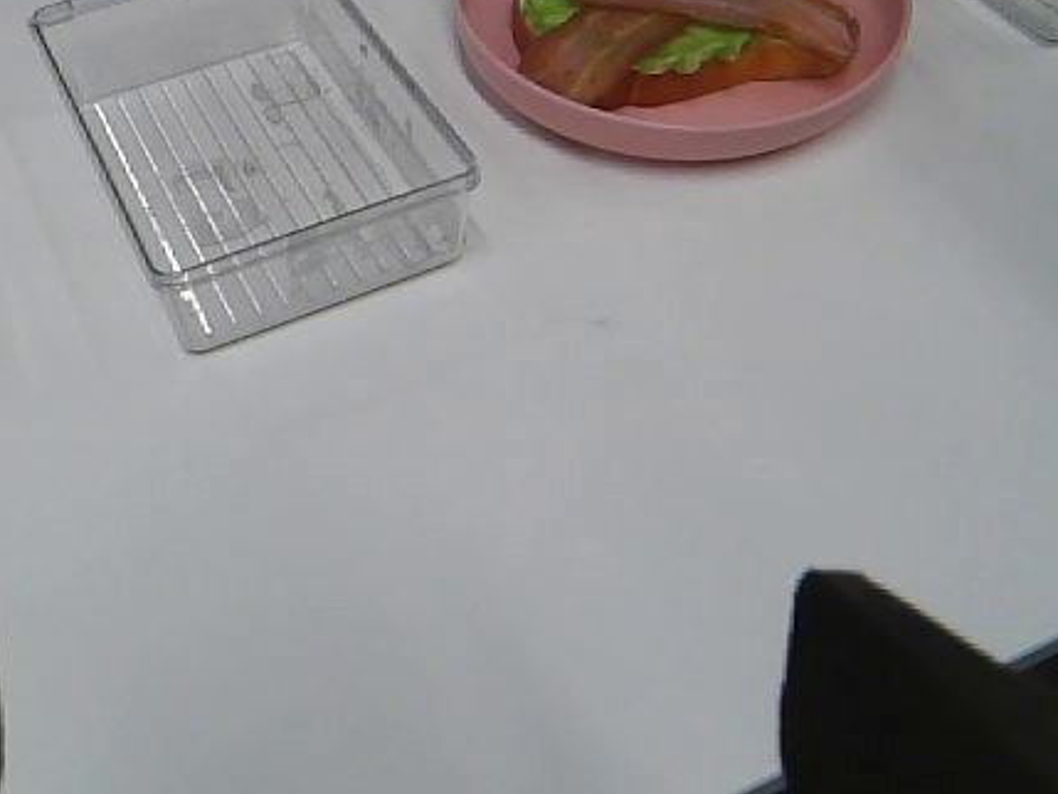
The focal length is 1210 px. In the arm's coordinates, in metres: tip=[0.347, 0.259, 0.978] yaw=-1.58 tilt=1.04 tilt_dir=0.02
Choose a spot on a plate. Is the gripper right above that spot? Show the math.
Plate: at (686, 141)
Going straight down, the gripper lands: below the image
Error right in the image ≈ 0.124 m
Error up in the image ≈ 0.337 m
Image right, in the arm's axes = (cos(yaw), sin(yaw)) = (cos(-1.58), sin(-1.58)) = (-0.009, -1.000)
Image up, in the arm's axes = (-sin(yaw), cos(yaw)) = (1.000, -0.009)
Move = error right × image right + error up × image up = 0.124 × (-0.009, -1.000) + 0.337 × (1.000, -0.009) = (0.336, -0.127) m
Goal = tip + move = (0.347, 0.259) + (0.336, -0.127) = (0.683, 0.132) m
Distance to move = √(0.336² + (-0.127)²) = 0.359 m
Lined up (within 0.02 m)? 0.359 ≥ 0.02, so no
